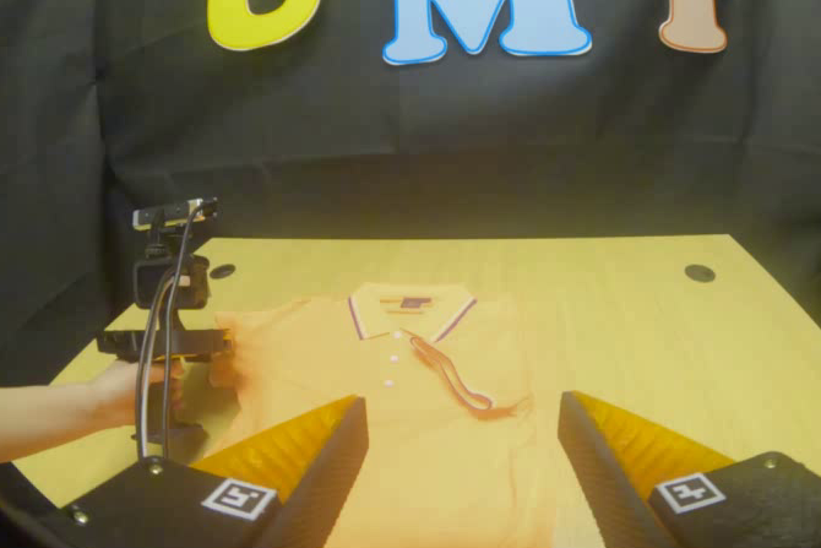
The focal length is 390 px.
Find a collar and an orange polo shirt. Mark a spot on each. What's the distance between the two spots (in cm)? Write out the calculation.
Collar: at (423, 310), depth ≈ 51.2 cm
Orange polo shirt: at (477, 417), depth ≈ 34.5 cm
Gap in the image plane ≈ 10.9 cm
Depth gap = 51.2 - 34.5 = 16.7 cm
Straight-line distance = sqrt(gap in the image plane^2 + depth gap^2) = sqrt(10.9^2 + 16.7^2) = 19.9 cm
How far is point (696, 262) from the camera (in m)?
0.582
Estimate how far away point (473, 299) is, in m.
0.534
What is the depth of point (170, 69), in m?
0.617
